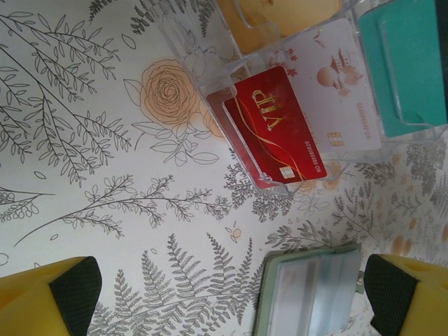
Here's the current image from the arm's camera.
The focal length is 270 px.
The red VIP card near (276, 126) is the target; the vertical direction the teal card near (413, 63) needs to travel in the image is down.
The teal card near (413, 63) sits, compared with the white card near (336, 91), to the right in the photo.
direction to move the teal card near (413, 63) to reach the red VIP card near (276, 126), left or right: left
